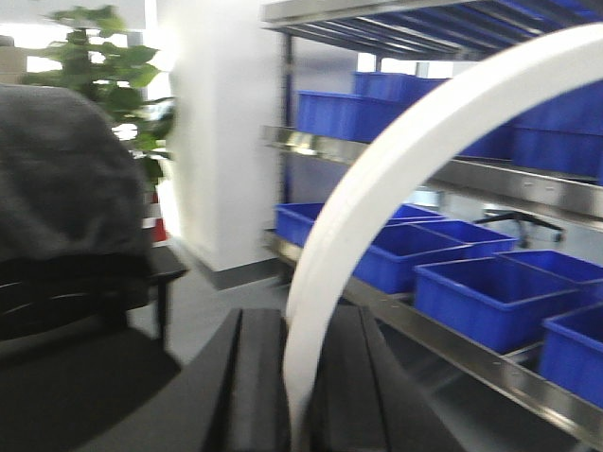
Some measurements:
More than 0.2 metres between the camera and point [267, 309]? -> No
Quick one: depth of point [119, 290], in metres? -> 1.106 metres
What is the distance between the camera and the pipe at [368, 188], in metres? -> 0.085 metres
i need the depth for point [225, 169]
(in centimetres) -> 244.0 centimetres
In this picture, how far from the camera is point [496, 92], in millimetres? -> 80 millimetres
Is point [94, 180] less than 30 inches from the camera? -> No
